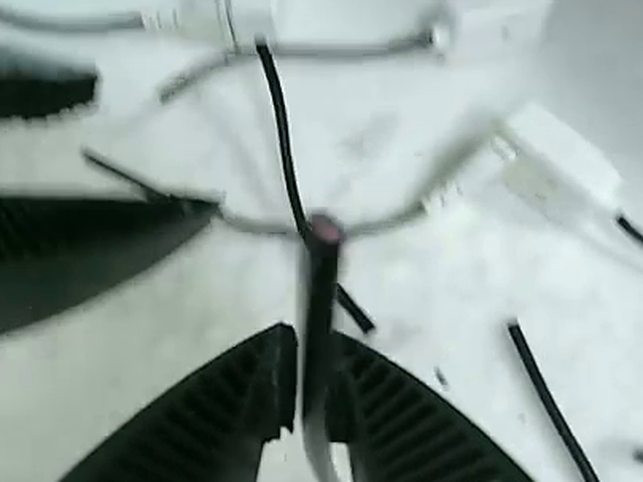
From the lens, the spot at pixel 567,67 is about 0.342 m away.
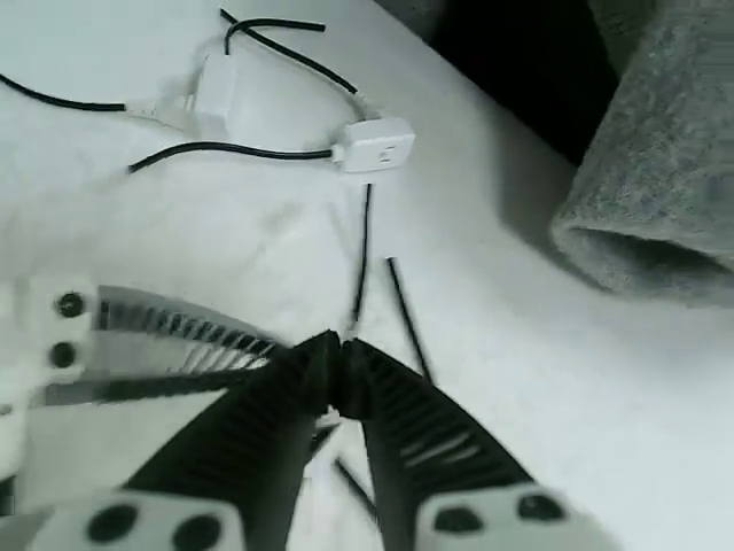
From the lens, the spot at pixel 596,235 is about 0.315 m away.
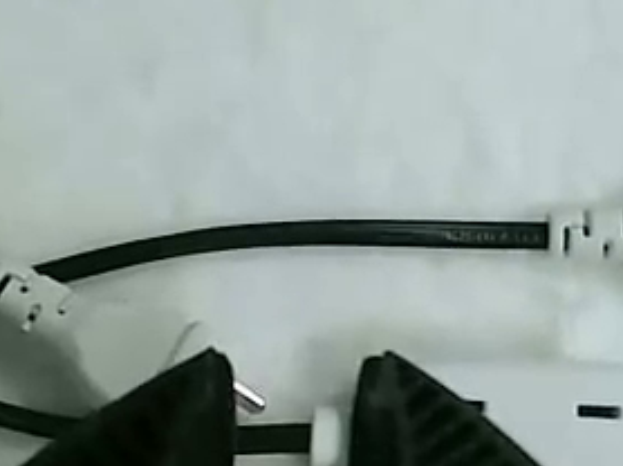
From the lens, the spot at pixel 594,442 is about 0.172 m away.
